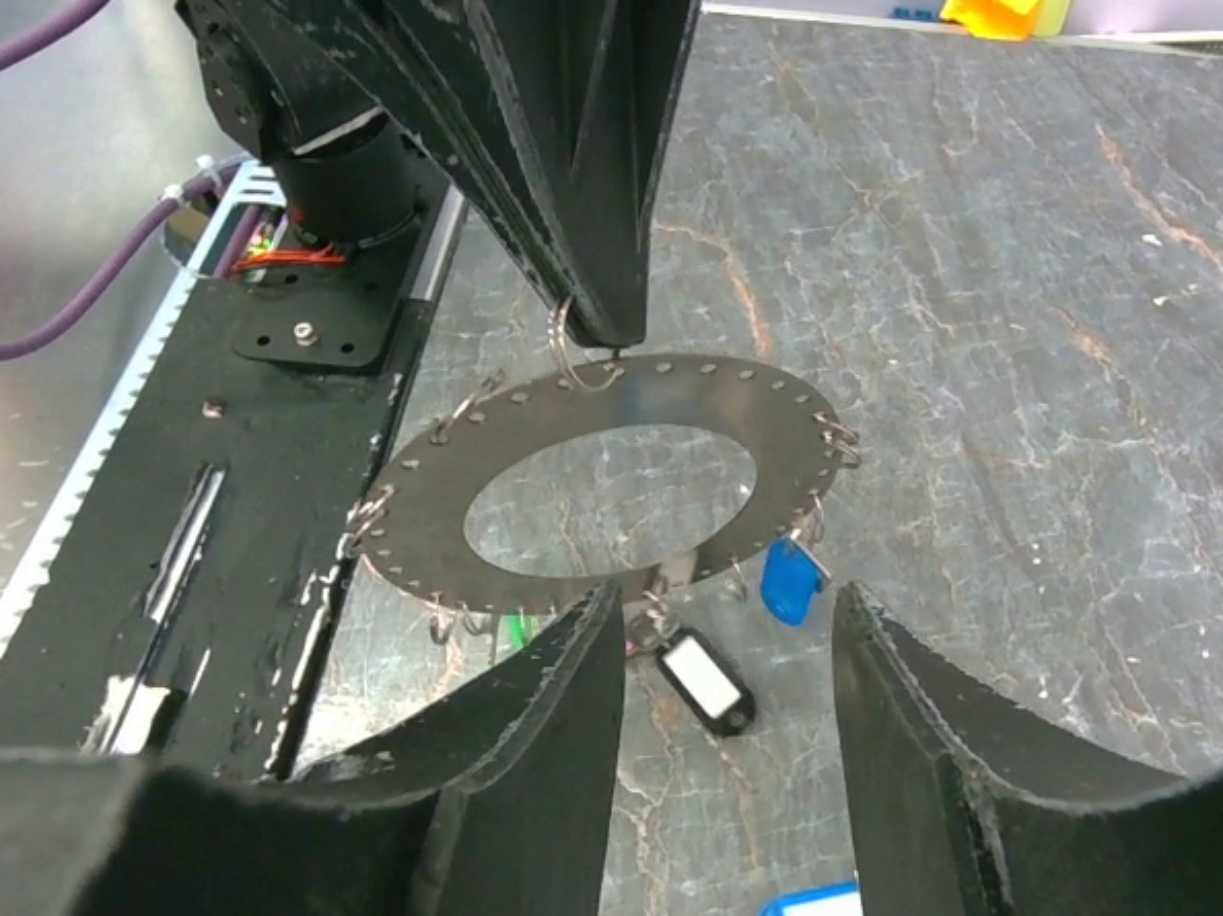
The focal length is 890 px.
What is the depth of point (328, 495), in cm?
38.6
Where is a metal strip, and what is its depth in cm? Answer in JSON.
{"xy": [252, 190], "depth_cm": 48.2}
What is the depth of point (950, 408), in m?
0.43
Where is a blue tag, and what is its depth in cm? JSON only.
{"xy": [793, 581], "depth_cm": 34.2}
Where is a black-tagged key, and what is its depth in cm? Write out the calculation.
Position in the image: (701, 674)
Opposite edges: (671, 636), (744, 728)
Span in pixels = √((744 − 671)² + (728 − 636)²) = 117 px
Real span ≈ 4.7 cm
Depth = focal length × real span / span in pixels = 890 × 4.7 / 117 = 35.8 cm
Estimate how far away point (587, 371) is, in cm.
20.2
